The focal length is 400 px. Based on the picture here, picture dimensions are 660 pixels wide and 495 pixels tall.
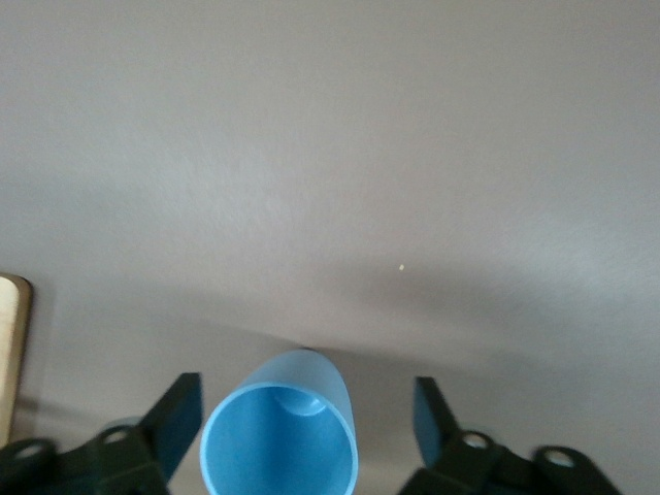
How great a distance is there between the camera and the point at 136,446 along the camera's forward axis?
0.345 feet

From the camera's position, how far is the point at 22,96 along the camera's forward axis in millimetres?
297

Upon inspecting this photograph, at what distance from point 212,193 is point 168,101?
75mm

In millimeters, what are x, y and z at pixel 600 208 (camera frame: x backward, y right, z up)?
(-284, 192, 31)

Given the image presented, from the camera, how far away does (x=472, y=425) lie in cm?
29.2

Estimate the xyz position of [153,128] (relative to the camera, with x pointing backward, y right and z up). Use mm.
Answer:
(-294, -133, 91)

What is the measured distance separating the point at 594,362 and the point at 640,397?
4.2 centimetres

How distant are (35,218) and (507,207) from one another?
0.351 meters

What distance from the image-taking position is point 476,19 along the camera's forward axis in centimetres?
28.3

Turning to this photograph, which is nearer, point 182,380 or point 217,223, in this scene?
point 182,380

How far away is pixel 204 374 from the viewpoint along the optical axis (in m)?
0.298

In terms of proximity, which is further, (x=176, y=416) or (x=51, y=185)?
(x=51, y=185)

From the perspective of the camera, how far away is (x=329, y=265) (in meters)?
0.292

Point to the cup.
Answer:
[282,444]

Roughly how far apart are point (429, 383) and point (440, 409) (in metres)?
0.020

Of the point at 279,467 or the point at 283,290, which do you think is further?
the point at 283,290

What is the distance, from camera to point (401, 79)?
11.26 inches

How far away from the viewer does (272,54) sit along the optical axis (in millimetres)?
289
